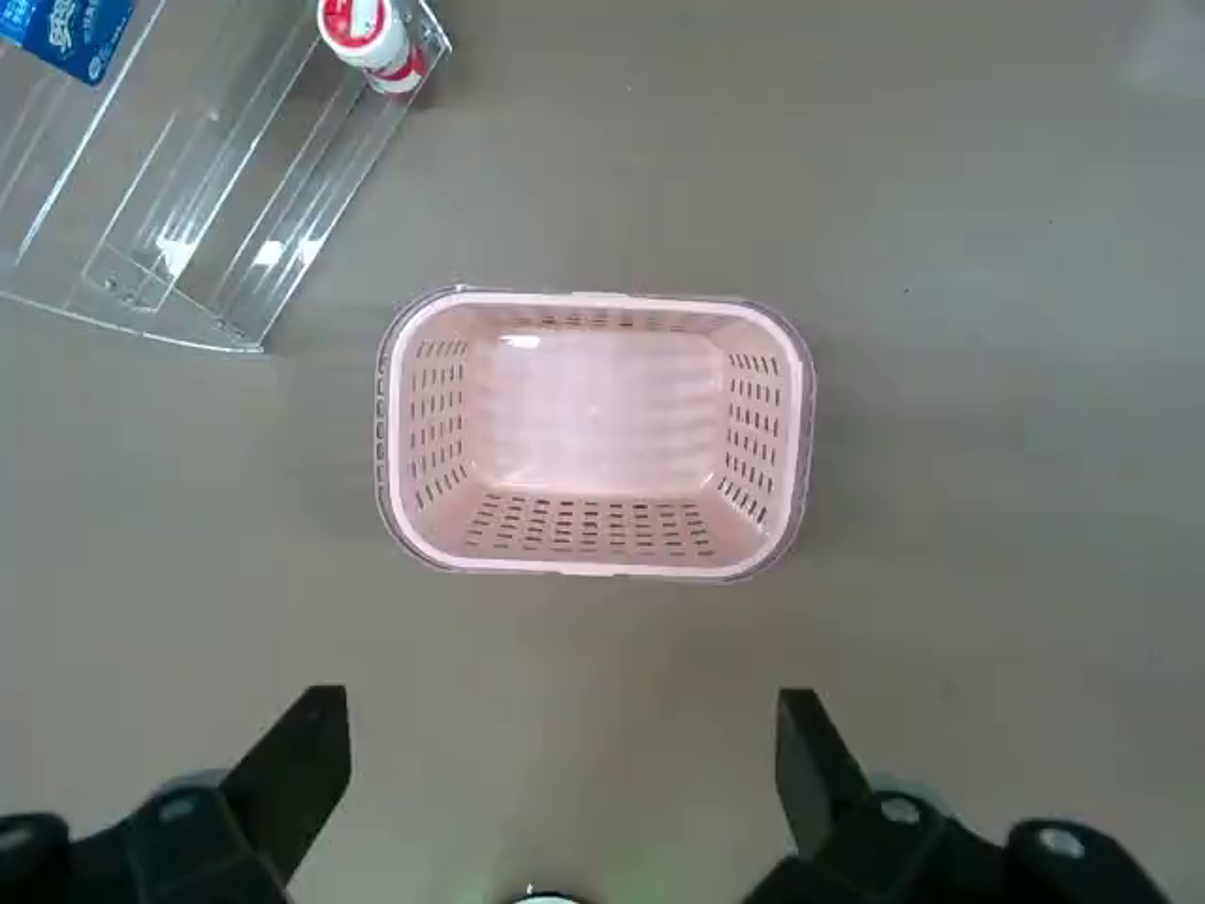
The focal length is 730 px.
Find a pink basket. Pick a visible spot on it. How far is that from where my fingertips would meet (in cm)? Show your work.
Where the fingertips would meet: at (566, 699), depth ≈ 15.6 cm
Pink basket: at (571, 434), depth ≈ 67.4 cm
Forward = object depth - fingertip depth = 67.4 - 15.6 = 51.8 cm
Right of the fingertips ≈ -2.3 cm
Down from the fingertips ≈ -7.7 cm
Straight-line distance = sqrt(forward^2 + right^2 + down^2) = sqrt(51.8^2 + (-2.3)^2 + (-7.7)^2) = 52.4 cm
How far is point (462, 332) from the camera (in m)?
0.595
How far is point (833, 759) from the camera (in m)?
0.111
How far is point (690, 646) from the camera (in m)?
0.718
